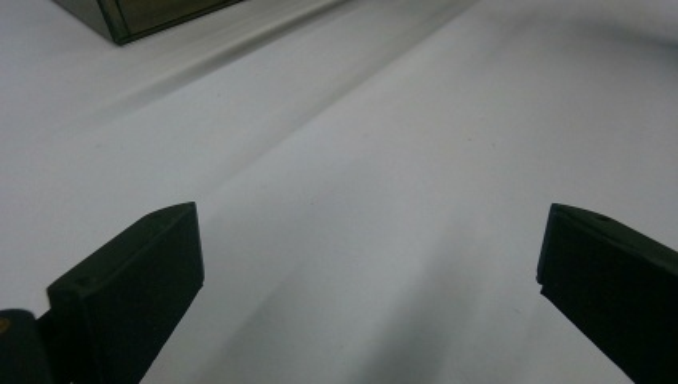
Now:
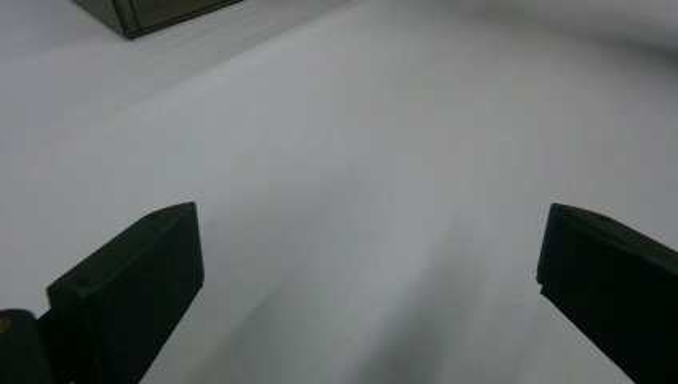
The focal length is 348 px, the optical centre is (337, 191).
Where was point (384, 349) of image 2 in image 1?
[379, 356]
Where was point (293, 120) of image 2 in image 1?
[285, 125]
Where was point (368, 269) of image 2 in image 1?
[362, 275]
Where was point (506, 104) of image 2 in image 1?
[499, 105]
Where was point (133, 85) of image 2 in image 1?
[123, 92]
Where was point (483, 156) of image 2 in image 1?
[477, 157]
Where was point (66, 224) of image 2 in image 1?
[54, 235]
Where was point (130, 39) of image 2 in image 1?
[119, 45]
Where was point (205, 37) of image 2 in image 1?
[196, 42]
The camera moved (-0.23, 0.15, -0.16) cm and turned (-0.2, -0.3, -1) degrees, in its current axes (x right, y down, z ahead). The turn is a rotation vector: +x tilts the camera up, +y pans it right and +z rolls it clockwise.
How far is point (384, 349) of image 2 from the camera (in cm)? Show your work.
Match in image 1: (379, 356)
Lens distortion: small
With the camera's turn undone = (379, 356) rotated by (0.2, 0.3, 1) degrees = (378, 355)
Disparity in x = 378 - 384 = -6 px, too small to triangulate
Depth ≈ 11.4 cm
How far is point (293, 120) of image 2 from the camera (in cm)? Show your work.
Match in image 1: (285, 125)
Lens distortion: small
With the camera's turn undone = (285, 125) rotated by (0.2, 0.3, 1) degrees = (288, 123)
Disparity in x = 288 - 293 = -5 px, too small to triangulate
Depth ≈ 17.8 cm
